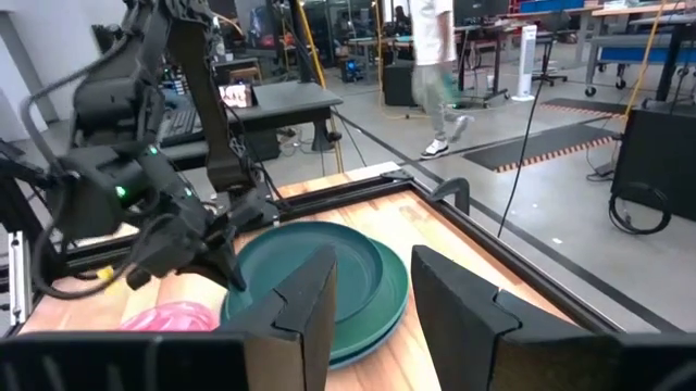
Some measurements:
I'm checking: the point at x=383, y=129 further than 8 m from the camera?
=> No
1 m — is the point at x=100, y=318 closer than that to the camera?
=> Yes
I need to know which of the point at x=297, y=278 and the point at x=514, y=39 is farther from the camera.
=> The point at x=514, y=39
